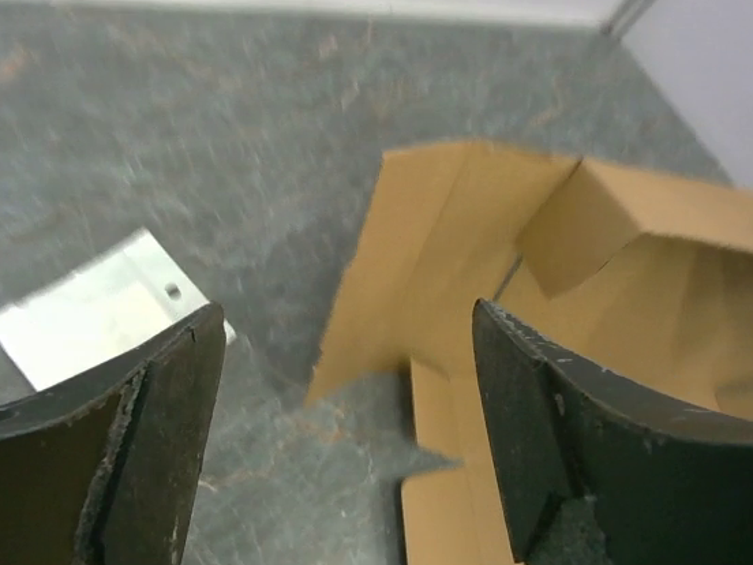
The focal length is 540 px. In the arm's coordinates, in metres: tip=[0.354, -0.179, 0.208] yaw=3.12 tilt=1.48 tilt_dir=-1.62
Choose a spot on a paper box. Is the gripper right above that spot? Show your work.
Paper box: at (644, 270)
Where the gripper would land: (240, 471)
Error right in the picture ≈ 0.222 m
Error up in the picture ≈ 0.108 m
Picture right, in the arm's axes = (cos(yaw), sin(yaw)) = (cos(3.12), sin(3.12)) = (-1.000, 0.022)
Picture up, in the arm's axes = (-sin(yaw), cos(yaw)) = (-0.022, -1.000)
Move = error right × picture right + error up × picture up = 0.222 × (-1.000, 0.022) + 0.108 × (-0.022, -1.000) = (-0.224, -0.103) m
New position = tip + move = (0.354, -0.179) + (-0.224, -0.103) = (0.130, -0.282) m
Distance to move = √((-0.224)² + (-0.103)²) = 0.247 m
Lined up (within 0.02 m)? 0.247 ≥ 0.02, so no
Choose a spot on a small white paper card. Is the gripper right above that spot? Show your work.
Small white paper card: at (126, 295)
Where the gripper would land: (240, 471)
Error right in the picture ≈ -0.083 m
Error up in the picture ≈ 0.096 m
Picture right, in the arm's axes = (cos(yaw), sin(yaw)) = (cos(3.12), sin(3.12)) = (-1.000, 0.022)
Picture up, in the arm's axes = (-sin(yaw), cos(yaw)) = (-0.022, -1.000)
Move = error right × picture right + error up × picture up = -0.083 × (-1.000, 0.022) + 0.096 × (-0.022, -1.000) = (0.081, -0.098) m
New position = tip + move = (0.354, -0.179) + (0.081, -0.098) = (0.435, -0.277) m
Distance to move = √(0.081² + (-0.098)²) = 0.127 m
Lined up (within 0.02 m)? 0.127 ≥ 0.02, so no
